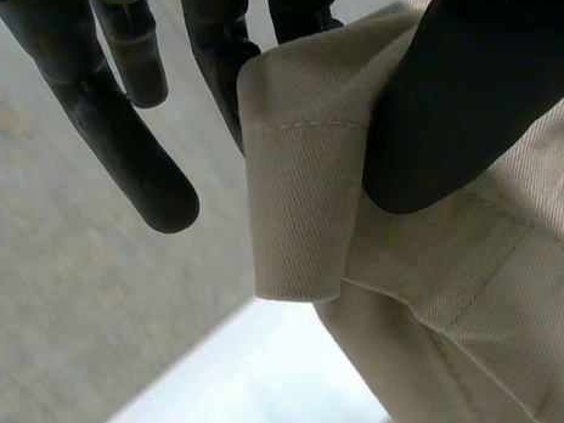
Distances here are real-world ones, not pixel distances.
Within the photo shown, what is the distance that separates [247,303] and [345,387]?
0.970 feet

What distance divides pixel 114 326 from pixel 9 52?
38.2cm

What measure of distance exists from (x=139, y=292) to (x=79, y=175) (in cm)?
18.4

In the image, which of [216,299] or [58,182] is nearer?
[58,182]

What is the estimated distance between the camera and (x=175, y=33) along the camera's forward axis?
0.648 meters

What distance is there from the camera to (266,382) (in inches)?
21.98

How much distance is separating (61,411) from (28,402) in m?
0.046

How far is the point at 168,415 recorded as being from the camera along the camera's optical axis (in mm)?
622

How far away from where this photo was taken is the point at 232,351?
65.9cm

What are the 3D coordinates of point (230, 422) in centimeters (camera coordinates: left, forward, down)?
(5.9, 53.5, 24.1)

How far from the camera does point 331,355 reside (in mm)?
532

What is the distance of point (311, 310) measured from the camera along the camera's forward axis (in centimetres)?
63.0

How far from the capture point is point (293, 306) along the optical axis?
66.4 cm

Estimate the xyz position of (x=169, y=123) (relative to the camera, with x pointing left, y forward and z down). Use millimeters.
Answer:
(155, 664, -121)

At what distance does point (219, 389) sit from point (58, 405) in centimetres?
25.4

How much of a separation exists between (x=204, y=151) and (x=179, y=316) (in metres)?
0.251

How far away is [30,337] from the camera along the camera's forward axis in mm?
642

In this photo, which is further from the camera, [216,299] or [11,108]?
[216,299]

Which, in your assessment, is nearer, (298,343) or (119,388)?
(298,343)

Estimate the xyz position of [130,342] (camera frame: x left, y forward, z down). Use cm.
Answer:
(22.3, 69.4, 19.3)

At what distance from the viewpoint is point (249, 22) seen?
0.685 meters
